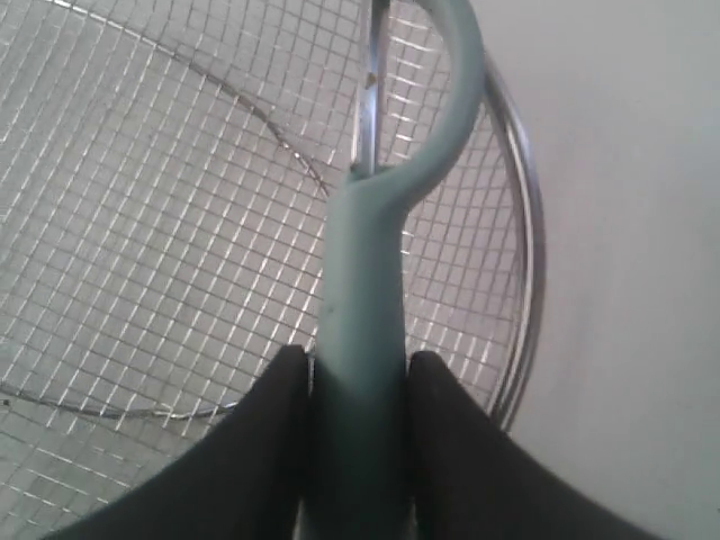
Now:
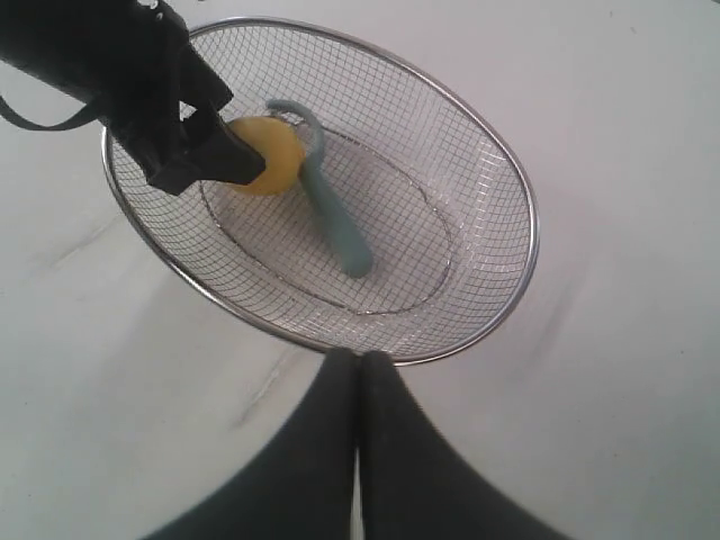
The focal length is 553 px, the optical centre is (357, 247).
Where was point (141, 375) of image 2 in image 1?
out of view
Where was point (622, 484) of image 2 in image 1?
out of view
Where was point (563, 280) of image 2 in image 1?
[594, 280]
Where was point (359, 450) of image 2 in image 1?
on the gripper
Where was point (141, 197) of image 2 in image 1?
out of view
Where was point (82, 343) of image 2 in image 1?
out of view
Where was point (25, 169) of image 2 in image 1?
out of view
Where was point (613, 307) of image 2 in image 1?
[703, 326]
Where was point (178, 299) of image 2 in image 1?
out of view
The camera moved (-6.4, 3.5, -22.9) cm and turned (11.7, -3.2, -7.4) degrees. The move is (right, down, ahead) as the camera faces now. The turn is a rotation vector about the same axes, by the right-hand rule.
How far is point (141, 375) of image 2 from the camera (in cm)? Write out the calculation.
Same point in image 1: out of view, so can't triangulate
Depth ~ 38.6 cm
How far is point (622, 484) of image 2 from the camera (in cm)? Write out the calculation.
Same point in image 1: out of view, so can't triangulate
Depth ~ 35.8 cm
